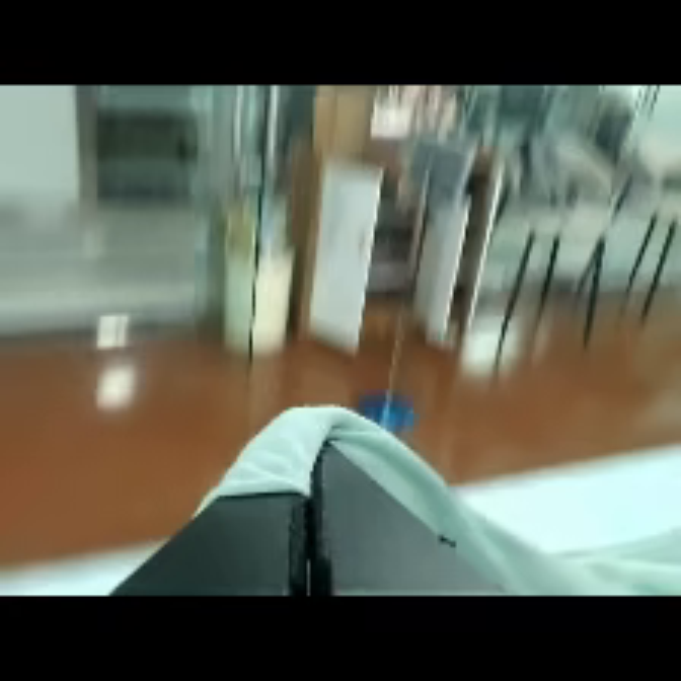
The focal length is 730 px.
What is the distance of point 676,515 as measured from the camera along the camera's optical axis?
1135 mm

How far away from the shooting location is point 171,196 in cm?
222.0

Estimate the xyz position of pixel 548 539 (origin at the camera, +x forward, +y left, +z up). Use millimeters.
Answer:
(1050, -333, -270)

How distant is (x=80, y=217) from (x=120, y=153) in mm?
222

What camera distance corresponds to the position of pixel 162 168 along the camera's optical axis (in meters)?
2.19

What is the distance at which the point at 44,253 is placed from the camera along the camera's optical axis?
6.876ft

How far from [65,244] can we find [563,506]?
1.60 metres

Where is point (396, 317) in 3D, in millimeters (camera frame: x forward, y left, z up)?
(2309, -251, 109)

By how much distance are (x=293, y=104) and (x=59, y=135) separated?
0.67 m

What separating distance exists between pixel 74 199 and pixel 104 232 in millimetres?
127

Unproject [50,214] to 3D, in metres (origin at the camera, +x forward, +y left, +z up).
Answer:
(2.104, 0.770, 0.398)

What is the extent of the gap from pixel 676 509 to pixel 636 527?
3.93 inches

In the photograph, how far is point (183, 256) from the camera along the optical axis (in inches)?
89.59

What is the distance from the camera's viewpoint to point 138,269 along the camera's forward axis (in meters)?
2.21

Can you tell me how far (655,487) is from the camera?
1.20 m

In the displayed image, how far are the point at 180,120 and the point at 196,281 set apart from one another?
0.48 metres

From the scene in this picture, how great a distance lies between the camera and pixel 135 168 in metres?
2.18

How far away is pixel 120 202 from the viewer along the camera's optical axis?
2.20m
